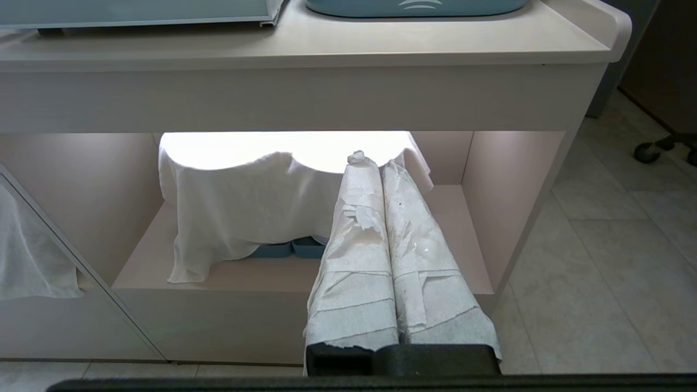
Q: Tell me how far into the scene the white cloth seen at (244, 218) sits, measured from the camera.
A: approx. 73.7 cm
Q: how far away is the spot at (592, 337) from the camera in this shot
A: approx. 106.9 cm
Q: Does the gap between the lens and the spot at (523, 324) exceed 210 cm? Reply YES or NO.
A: NO
